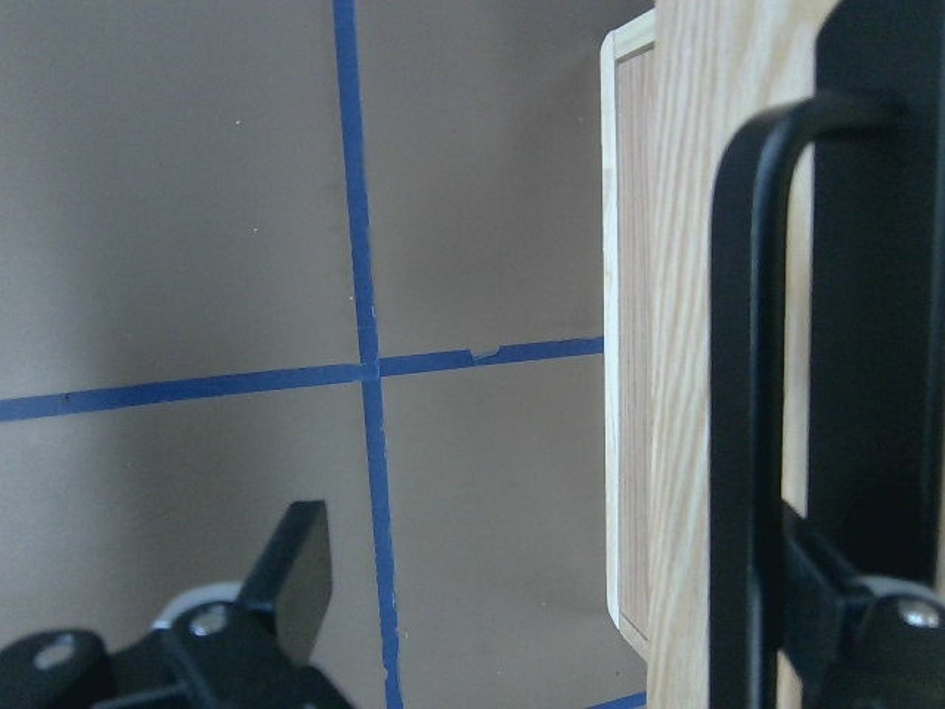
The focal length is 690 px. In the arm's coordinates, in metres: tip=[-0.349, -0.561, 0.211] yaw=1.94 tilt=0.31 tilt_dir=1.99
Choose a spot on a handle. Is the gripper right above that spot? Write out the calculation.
Handle: pixel (739, 370)
Going straight down, the gripper lands at: (391, 357)
Offset right in the image ≈ 0.026 m
Offset up in the image ≈ 0.042 m
Image right, in the arm's axes = (cos(yaw), sin(yaw)) = (cos(1.94), sin(1.94)) = (-0.361, 0.933)
Image up, in the arm's axes = (-sin(yaw), cos(yaw)) = (-0.933, -0.361)
Move = offset right * image right + offset up * image up = 0.026 * (-0.361, 0.933) + 0.042 * (-0.933, -0.361) = (-0.049, 0.009) m
Goal = tip + move = (-0.349, -0.561) + (-0.049, 0.009) = (-0.398, -0.552) m
Distance to move = sqrt((-0.049)^2 + 0.009^2) = 0.050 m
Lined up (within 0.02 m)? 0.050 >= 0.02, so no
